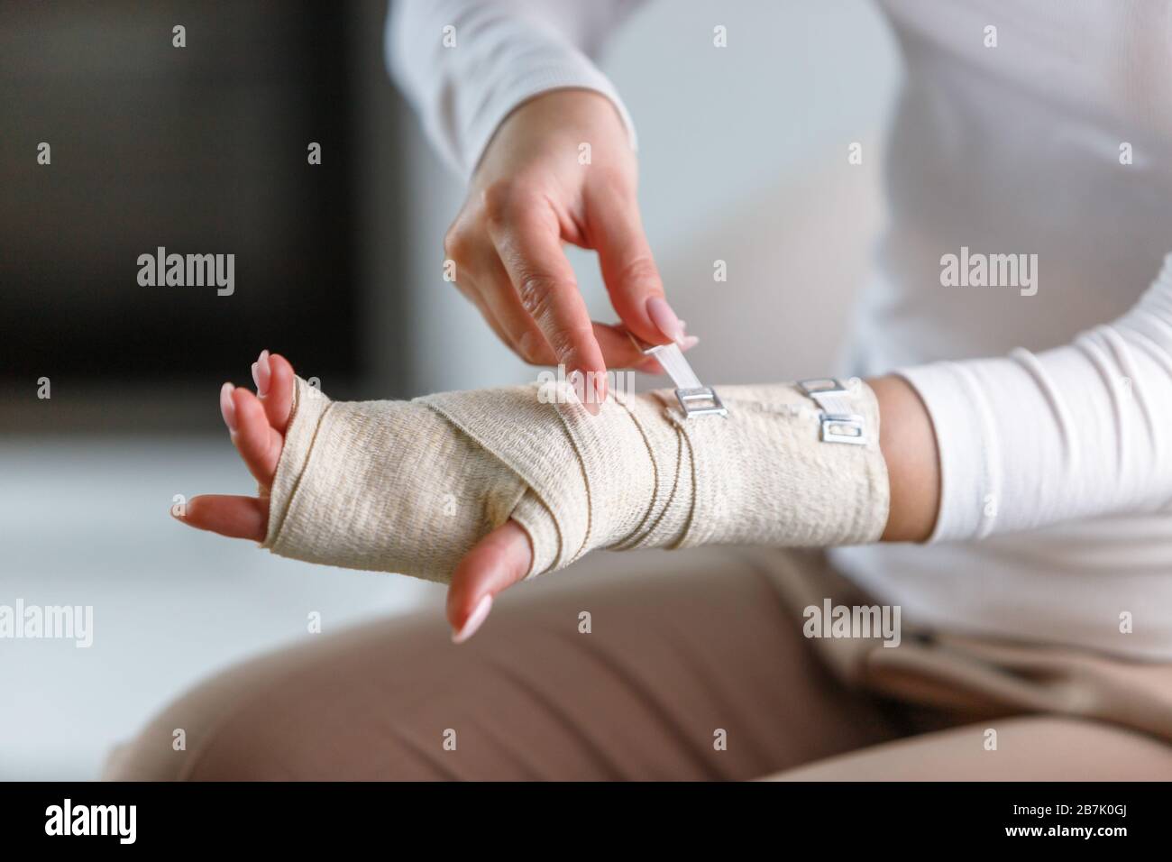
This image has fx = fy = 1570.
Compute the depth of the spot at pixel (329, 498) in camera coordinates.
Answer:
approximately 52.7 centimeters
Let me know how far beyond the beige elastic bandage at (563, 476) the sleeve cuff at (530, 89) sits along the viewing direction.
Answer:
approximately 14.1 centimeters
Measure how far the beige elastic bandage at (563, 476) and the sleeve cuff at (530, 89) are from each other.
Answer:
approximately 21.6 centimeters
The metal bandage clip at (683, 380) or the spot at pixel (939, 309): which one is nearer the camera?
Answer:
the metal bandage clip at (683, 380)
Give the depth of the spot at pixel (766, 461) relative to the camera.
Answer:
approximately 58.9 centimeters
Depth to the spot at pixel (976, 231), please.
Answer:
approximately 73.7 centimeters
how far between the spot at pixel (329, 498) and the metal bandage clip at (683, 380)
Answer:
approximately 15.2 centimeters
